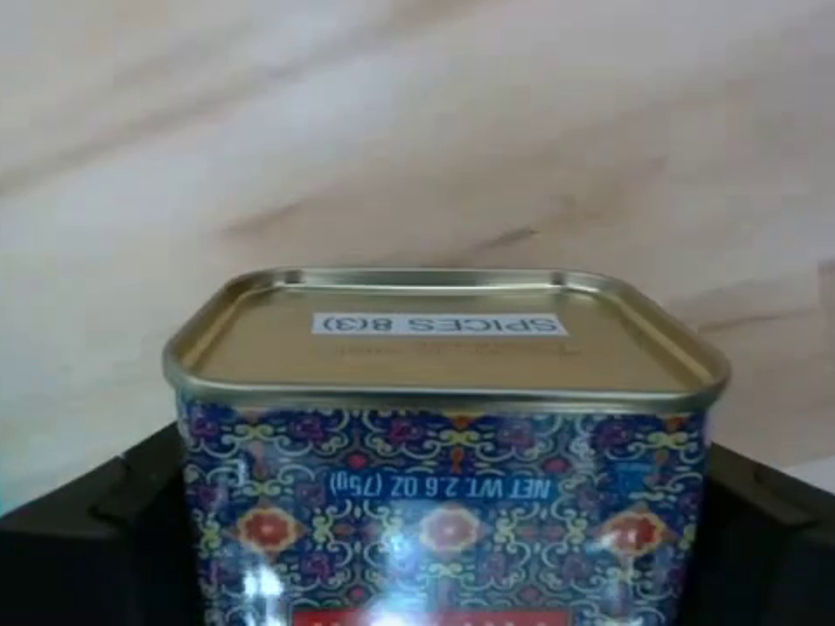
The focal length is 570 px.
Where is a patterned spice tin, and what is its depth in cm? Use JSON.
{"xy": [442, 418], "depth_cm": 6.1}
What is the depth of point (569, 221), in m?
0.115
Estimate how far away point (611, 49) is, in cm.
10.4
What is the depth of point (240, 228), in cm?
12.7
